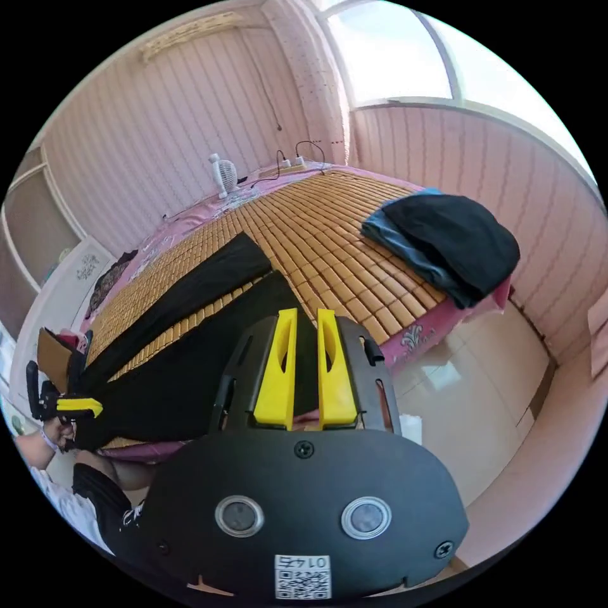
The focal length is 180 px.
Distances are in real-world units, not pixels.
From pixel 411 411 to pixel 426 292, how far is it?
580 mm

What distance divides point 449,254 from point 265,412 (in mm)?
313

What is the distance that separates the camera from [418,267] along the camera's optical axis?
251mm

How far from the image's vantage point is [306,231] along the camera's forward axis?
1.364 ft

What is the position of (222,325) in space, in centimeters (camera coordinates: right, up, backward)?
(-15.4, -2.8, -30.9)

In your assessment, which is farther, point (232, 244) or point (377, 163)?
point (377, 163)

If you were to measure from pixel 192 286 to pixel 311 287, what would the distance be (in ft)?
1.065

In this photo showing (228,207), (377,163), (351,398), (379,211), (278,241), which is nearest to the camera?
(351,398)

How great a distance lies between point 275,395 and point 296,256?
33.5 centimetres

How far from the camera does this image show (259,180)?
40.13 inches

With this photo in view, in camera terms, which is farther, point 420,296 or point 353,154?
point 353,154

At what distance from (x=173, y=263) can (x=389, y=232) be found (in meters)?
0.738

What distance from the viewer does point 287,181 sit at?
31.91 inches

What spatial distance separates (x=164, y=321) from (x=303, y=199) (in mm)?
589

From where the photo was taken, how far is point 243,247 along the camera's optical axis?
45.0 cm

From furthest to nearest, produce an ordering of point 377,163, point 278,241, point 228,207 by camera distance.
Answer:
point 377,163 > point 228,207 > point 278,241

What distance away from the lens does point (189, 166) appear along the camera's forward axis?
1135 millimetres

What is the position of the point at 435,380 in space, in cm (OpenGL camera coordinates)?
(55.3, -29.8, -59.9)

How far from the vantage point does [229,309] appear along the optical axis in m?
0.327

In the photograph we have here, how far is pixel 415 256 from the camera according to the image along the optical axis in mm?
257

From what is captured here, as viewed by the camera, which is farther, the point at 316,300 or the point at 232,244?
the point at 232,244

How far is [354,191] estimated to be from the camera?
524 millimetres

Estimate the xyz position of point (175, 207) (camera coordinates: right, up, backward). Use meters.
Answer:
(-1.311, 1.030, -1.327)
